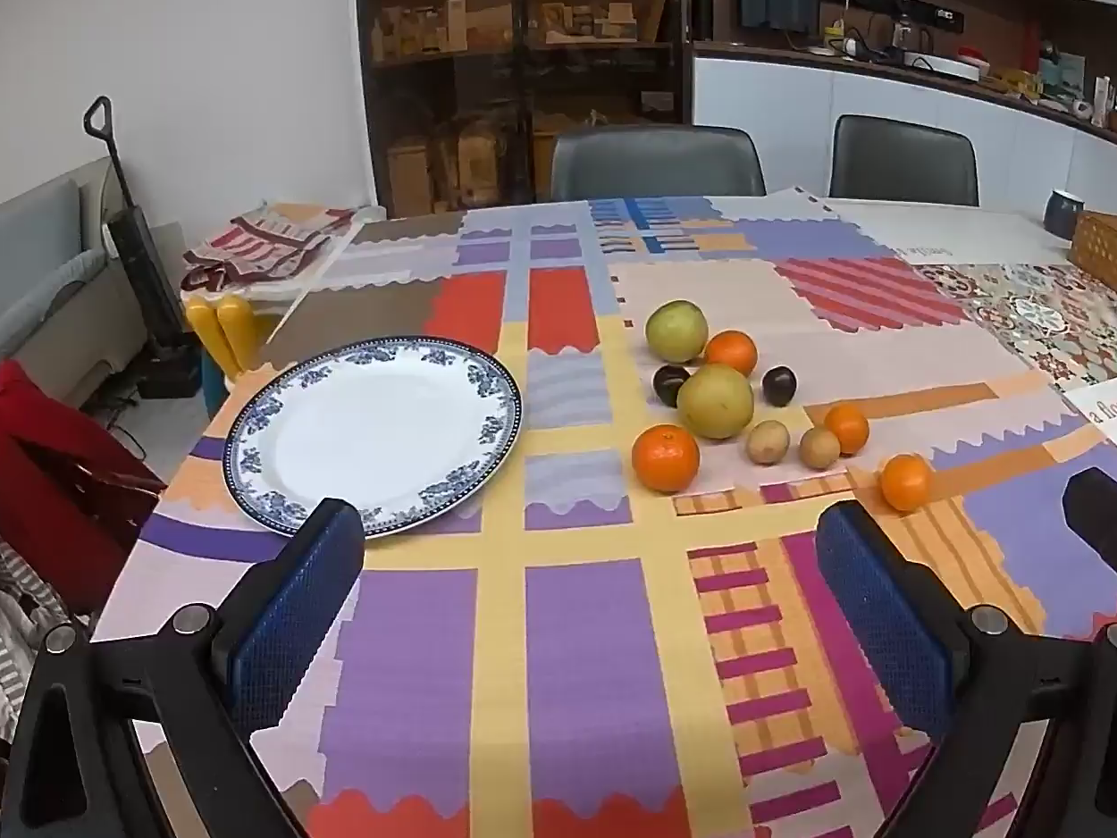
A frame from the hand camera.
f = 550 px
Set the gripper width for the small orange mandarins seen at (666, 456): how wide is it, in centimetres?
about 4.0 cm
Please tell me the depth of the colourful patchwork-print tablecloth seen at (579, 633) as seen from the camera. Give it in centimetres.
about 24.0 cm
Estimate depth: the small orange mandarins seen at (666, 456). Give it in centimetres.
about 30.7 cm
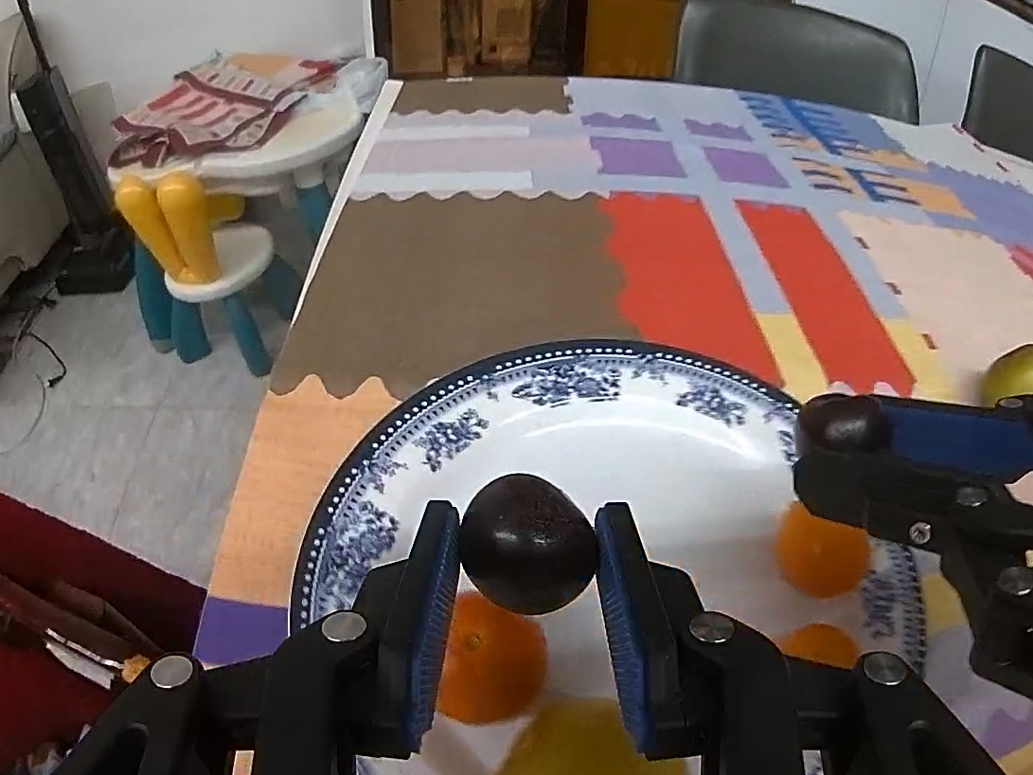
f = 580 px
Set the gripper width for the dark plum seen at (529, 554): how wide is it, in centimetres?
about 3.0 cm
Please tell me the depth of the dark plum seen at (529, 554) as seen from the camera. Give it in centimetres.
about 10.8 cm
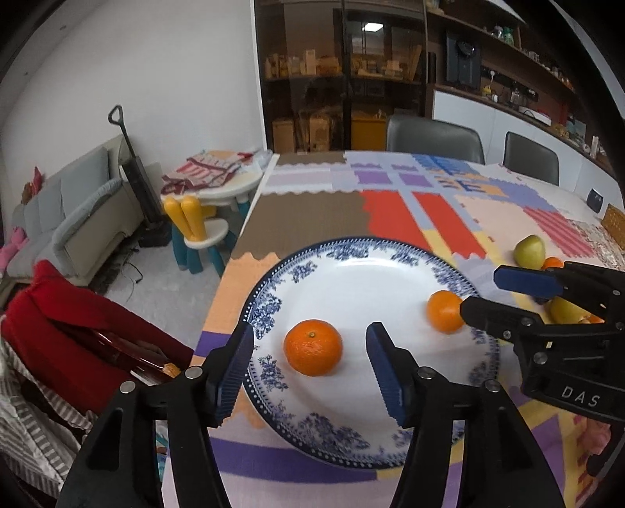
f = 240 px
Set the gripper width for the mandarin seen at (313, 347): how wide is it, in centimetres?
about 4.0 cm
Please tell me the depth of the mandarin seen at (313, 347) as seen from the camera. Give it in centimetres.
about 14.6 cm
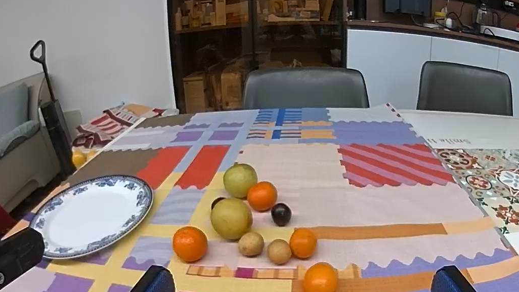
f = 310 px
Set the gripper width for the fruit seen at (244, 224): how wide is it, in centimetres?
about 5.0 cm
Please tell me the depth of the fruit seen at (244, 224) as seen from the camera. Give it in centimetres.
about 35.1 cm
